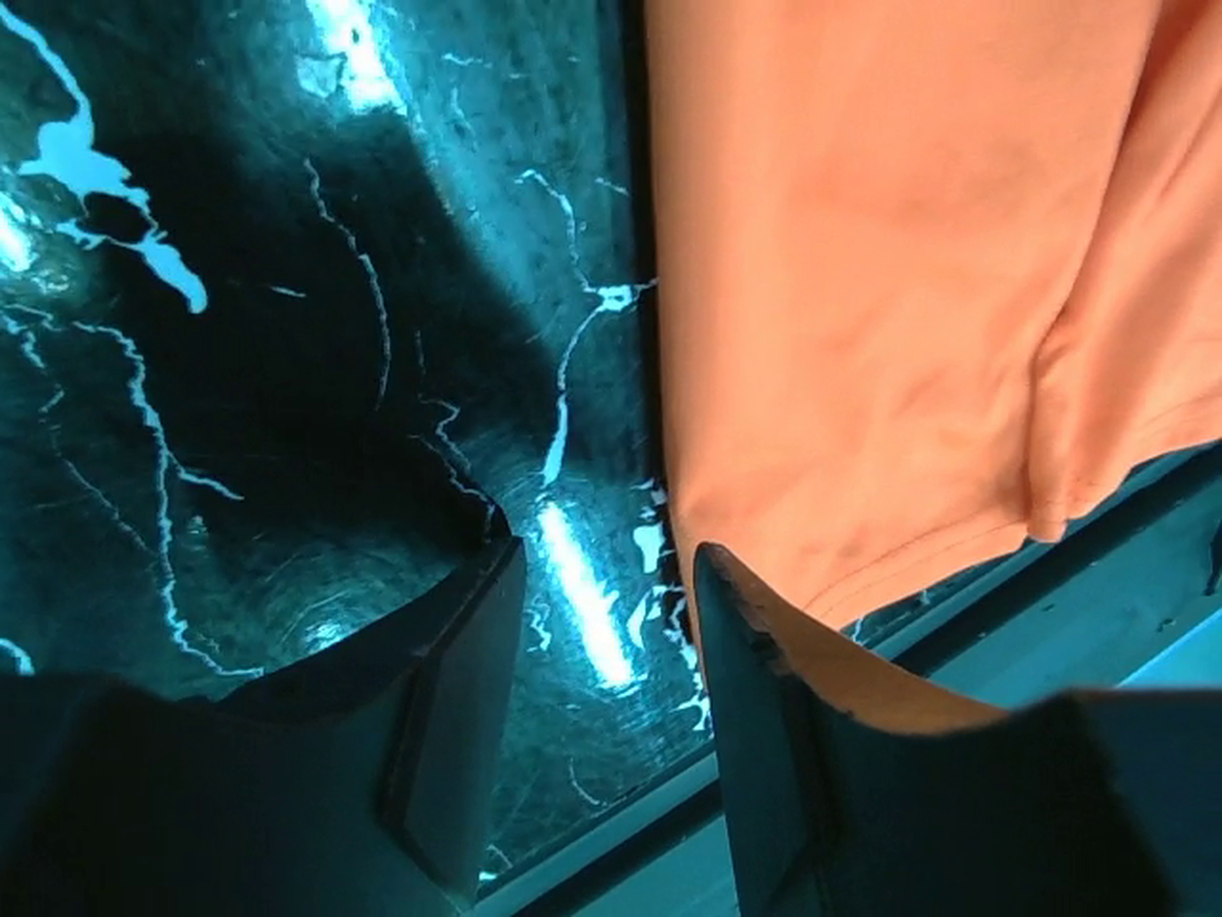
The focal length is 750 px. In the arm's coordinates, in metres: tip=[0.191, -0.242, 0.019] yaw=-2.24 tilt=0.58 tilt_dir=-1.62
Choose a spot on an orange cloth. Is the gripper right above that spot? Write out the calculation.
Orange cloth: pixel (940, 214)
Spot straight below the gripper: (579, 531)
Gap right in the image: about 0.080 m
Gap up in the image: about 0.059 m
Image right, in the arm's axes = (cos(yaw), sin(yaw)) = (cos(-2.24), sin(-2.24)) = (-0.620, -0.784)
Image up, in the arm's axes = (-sin(yaw), cos(yaw)) = (0.784, -0.620)
Move = gap right * image right + gap up * image up = 0.080 * (-0.620, -0.784) + 0.059 * (0.784, -0.620) = (-0.003, -0.099) m
Goal = tip + move = (0.191, -0.242) + (-0.003, -0.099) = (0.188, -0.341) m
Distance to move = sqrt((-0.003)^2 + (-0.099)^2) = 0.099 m
Lined up (within 0.02 m)? 0.099 >= 0.02, so no
